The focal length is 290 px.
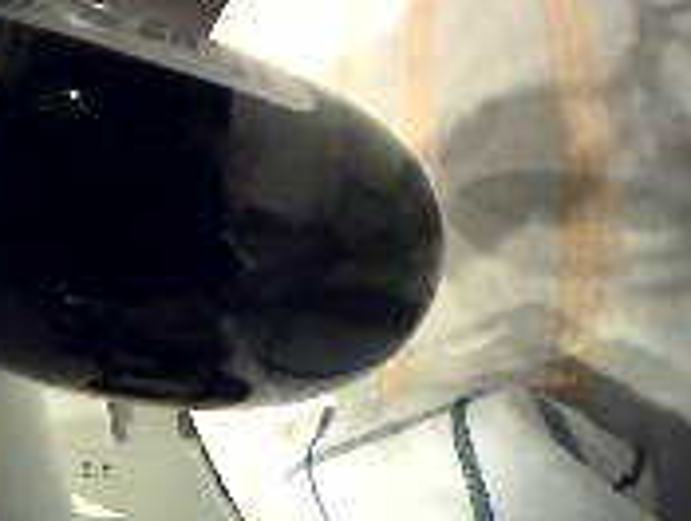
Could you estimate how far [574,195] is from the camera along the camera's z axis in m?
0.074

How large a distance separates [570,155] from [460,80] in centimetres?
5.6

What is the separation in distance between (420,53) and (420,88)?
0.020 m

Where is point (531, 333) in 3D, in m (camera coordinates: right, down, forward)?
(0.056, 0.026, 0.087)

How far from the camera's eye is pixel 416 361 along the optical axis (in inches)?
4.81

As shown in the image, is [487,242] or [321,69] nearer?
[487,242]

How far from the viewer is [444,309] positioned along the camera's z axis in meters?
0.112

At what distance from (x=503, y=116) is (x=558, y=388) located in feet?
0.301

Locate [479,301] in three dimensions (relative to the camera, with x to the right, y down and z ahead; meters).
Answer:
(0.045, 0.016, 0.101)

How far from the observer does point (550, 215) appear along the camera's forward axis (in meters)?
0.080

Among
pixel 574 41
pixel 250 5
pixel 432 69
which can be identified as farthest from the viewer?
pixel 250 5

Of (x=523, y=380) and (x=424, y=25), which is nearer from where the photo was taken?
(x=523, y=380)

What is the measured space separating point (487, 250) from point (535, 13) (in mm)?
91

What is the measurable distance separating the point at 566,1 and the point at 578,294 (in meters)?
0.100

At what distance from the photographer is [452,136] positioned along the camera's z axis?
10.7cm

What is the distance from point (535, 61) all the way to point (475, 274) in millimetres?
79

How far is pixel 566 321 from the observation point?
3.07 inches

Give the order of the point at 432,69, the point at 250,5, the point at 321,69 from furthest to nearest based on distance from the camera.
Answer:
the point at 250,5
the point at 321,69
the point at 432,69

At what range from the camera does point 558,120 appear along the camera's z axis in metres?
0.074

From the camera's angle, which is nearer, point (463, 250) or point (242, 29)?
point (463, 250)

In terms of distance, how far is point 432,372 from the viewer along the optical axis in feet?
0.381

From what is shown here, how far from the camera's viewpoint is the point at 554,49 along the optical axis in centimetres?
7.0

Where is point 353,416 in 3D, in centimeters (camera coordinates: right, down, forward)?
(0.3, 8.0, 15.1)
